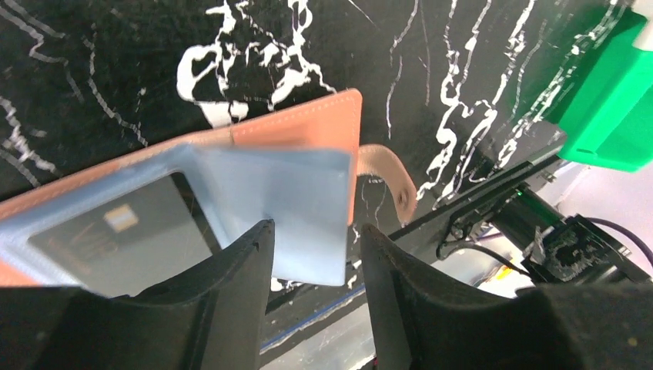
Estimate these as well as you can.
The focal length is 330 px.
fingers to the card holder at pixel (308, 119) forward along the gripper's axis	3.5 centimeters.
the card holder at pixel (308, 119) left/right from fingers	0.3 centimeters left.
the pale blue card at pixel (296, 200) distance (gripper tips)	1.6 centimeters.
